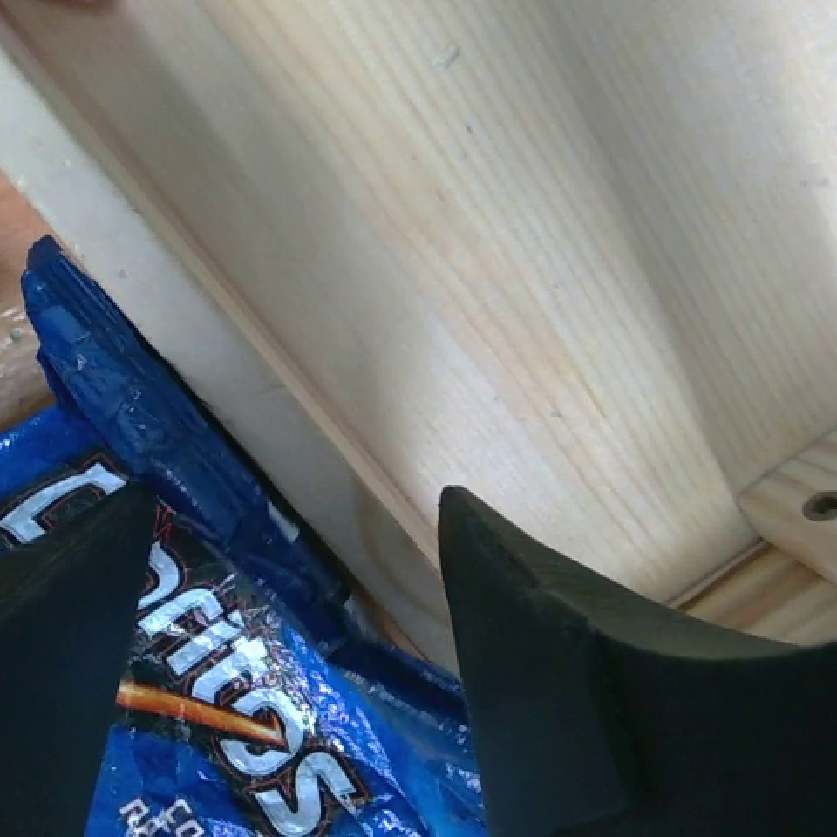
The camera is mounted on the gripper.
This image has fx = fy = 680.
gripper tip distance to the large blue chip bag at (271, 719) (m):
0.083
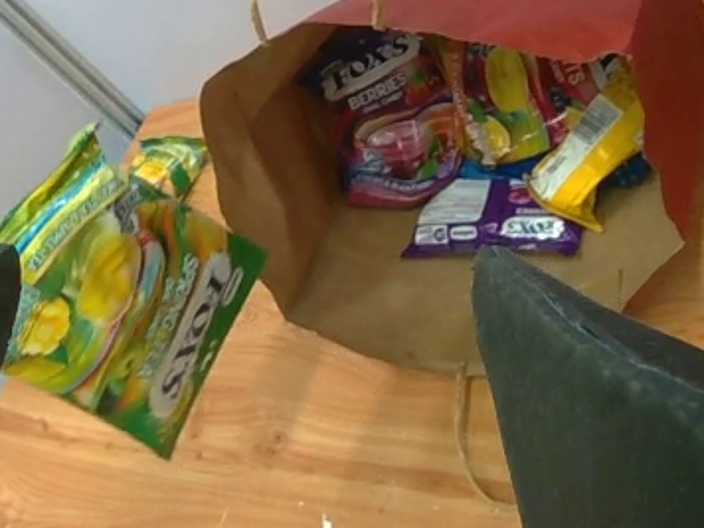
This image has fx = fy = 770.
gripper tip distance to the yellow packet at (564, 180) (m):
0.412
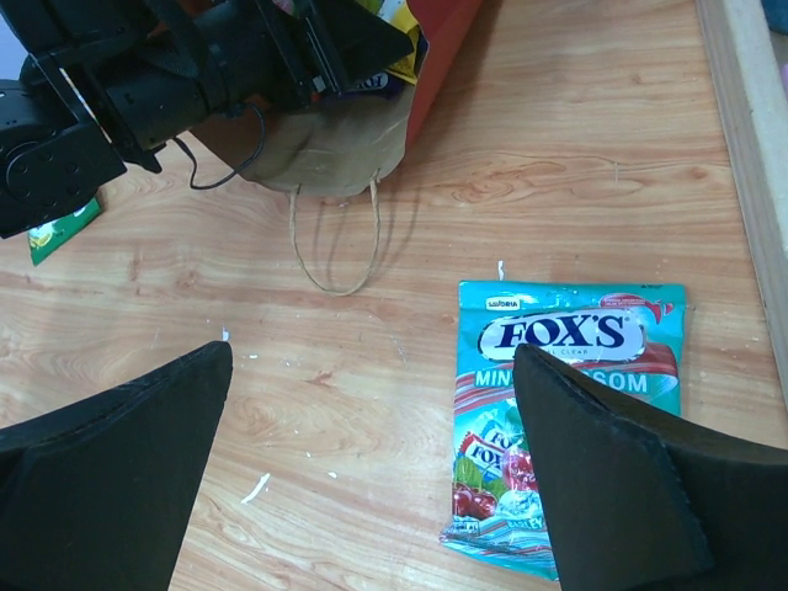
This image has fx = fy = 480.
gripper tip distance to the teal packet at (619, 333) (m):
0.182
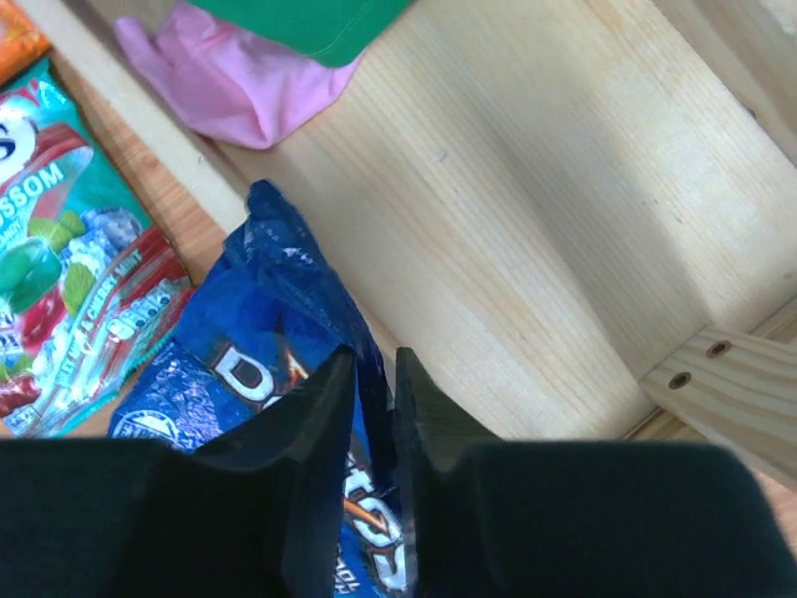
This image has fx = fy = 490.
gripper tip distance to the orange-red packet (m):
0.245
